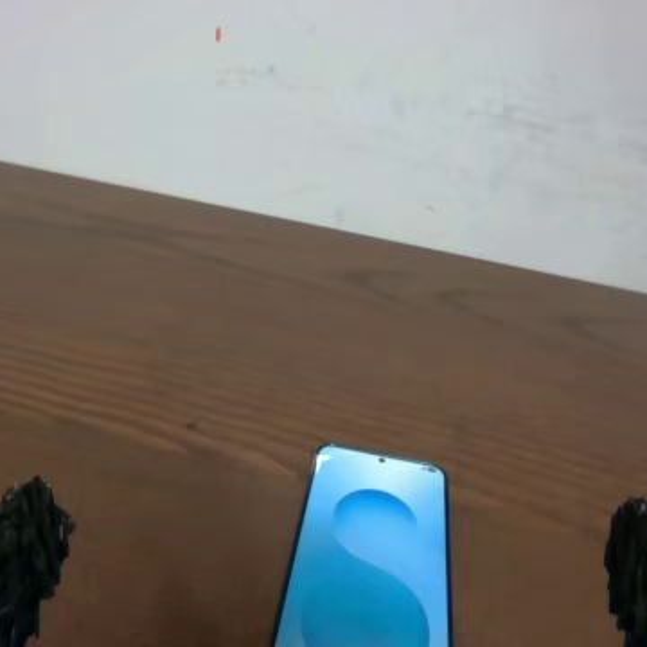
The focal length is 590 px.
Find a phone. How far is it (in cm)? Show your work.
Position in the image: (369, 577)
Endpoints: (293, 546), (448, 546)
Size in pixels = 448 - 293 = 155 px
True size ~ 7.7 cm
Depth = focal length * true size / size in pixels = 590 * 7.7 / 155 = 29.3 cm
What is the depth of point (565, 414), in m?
0.41
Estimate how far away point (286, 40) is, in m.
0.55
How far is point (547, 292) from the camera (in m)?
0.58
